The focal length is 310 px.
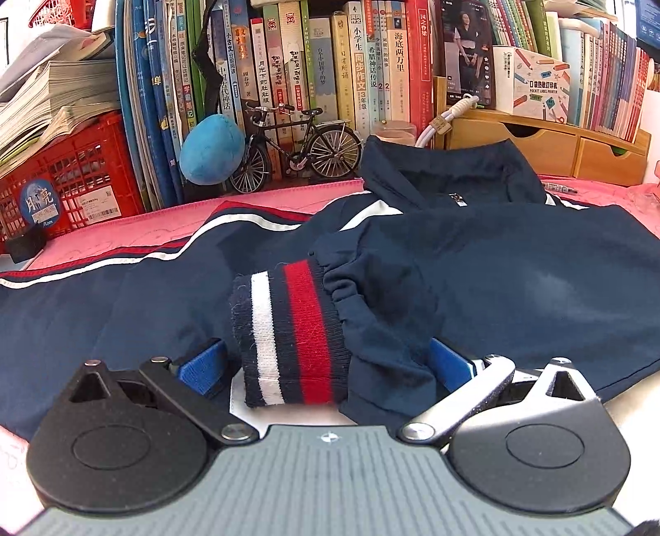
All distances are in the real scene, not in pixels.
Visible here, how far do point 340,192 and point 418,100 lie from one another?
0.473 ft

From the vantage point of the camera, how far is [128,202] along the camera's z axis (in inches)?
12.03

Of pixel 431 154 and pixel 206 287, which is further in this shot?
pixel 431 154

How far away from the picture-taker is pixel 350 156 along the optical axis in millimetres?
351

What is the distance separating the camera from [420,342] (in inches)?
5.19

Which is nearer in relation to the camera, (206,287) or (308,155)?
(206,287)

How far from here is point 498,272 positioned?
6.78 inches

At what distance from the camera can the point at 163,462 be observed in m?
0.046

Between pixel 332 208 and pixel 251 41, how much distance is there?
0.737ft

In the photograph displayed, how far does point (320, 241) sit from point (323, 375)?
77 mm

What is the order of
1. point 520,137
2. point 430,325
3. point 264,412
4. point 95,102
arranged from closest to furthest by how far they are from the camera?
point 264,412
point 430,325
point 95,102
point 520,137

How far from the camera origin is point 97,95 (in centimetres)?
23.4

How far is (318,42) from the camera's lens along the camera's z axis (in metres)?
0.299

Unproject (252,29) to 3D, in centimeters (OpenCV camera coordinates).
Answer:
(-8.4, -26.2, 25.7)

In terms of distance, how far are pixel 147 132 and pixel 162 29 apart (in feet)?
0.393

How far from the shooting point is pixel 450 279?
16.9cm

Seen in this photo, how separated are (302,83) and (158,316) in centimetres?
28.9

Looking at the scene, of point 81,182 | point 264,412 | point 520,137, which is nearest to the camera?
point 264,412

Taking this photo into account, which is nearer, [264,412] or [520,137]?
[264,412]

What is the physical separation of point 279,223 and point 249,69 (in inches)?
7.87

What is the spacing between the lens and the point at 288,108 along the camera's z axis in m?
0.319

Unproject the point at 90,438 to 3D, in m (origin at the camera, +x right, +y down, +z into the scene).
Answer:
(-0.054, 0.039, 0.046)

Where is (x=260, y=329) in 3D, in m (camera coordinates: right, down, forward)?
(-0.029, 0.026, 0.128)
